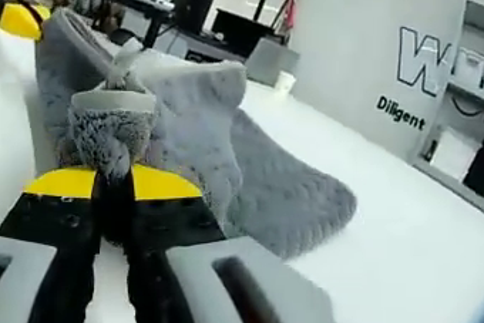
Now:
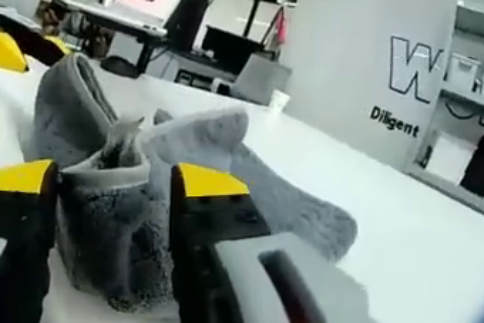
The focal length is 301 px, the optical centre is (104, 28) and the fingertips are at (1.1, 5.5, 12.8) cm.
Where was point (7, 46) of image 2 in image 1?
[24, 17]
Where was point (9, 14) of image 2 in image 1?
out of view
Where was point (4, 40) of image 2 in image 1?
[21, 12]
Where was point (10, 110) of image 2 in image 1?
[17, 74]
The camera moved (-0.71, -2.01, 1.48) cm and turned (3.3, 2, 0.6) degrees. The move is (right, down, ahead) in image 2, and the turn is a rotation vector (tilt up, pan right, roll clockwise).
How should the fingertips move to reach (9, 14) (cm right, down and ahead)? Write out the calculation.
Same point in image 1: out of view, so can't triangulate
Depth by eye ~ 32.3 cm
Right of the camera ~ -10.6 cm
Down from the camera ~ -1.5 cm
From the fingertips = (right, down, depth) - fingertips = (-10.6, -1.5, 32.3) - (1.1, 5.5, 12.8) = (-11.7, -7.0, 19.5) cm
If I closed now, would that point be between the fingertips? no
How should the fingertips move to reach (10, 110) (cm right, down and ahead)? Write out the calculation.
Same point in image 1: (17, 74)
Lens distortion: too large to triangulate
Depth by eye ~ 29.8 cm
Right of the camera ~ -9.9 cm
Down from the camera ~ 8.6 cm
From the fingertips = (right, down, depth) - fingertips = (-9.9, 8.6, 29.8) - (1.1, 5.5, 12.8) = (-11.0, 3.1, 17.0) cm
If I closed now, would that point be between the fingertips? no
